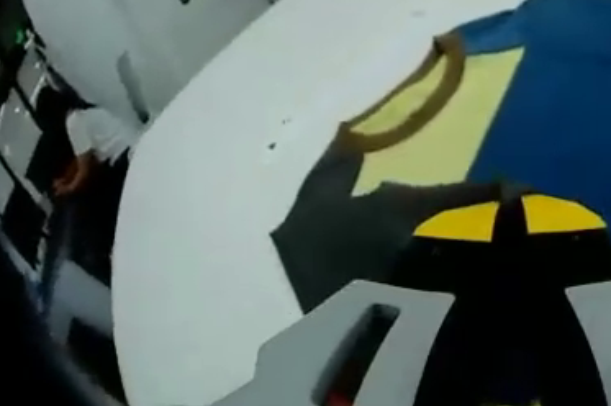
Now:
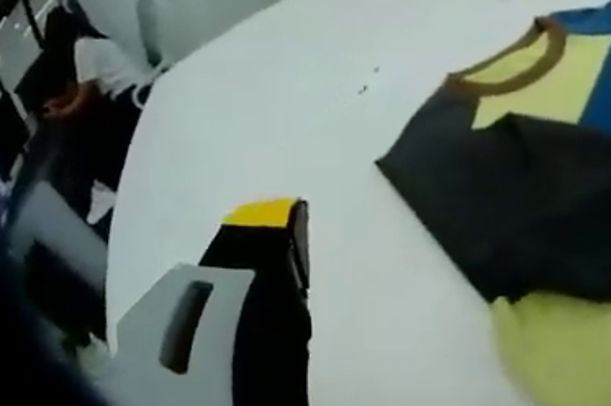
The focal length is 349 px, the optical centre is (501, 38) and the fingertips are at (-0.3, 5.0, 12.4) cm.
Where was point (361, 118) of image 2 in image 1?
[268, 181]
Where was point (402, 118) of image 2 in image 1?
[298, 181]
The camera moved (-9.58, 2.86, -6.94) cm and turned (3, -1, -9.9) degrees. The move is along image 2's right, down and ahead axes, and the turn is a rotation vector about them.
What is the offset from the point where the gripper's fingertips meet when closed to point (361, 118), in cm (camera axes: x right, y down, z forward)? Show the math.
Same point in image 1: (268, 181)
Lens distortion: too large to triangulate
Depth ≈ 32.1 cm
Right of the camera ≈ -14.0 cm
Down from the camera ≈ 8.0 cm
Offset = (right, down, depth) - fingertips = (-14.0, 8.0, 32.1) - (-0.3, 5.0, 12.4) = (-13.7, 3.0, 19.7) cm
Would the fingertips close on that exact spot? no
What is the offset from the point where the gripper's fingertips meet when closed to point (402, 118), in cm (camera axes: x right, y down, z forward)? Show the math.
Same point in image 1: (298, 181)
Lens distortion: too large to triangulate
Depth ≈ 31.1 cm
Right of the camera ≈ -9.3 cm
Down from the camera ≈ 7.5 cm
Offset = (right, down, depth) - fingertips = (-9.3, 7.5, 31.1) - (-0.3, 5.0, 12.4) = (-9.0, 2.5, 18.7) cm
Would the fingertips close on that exact spot? no
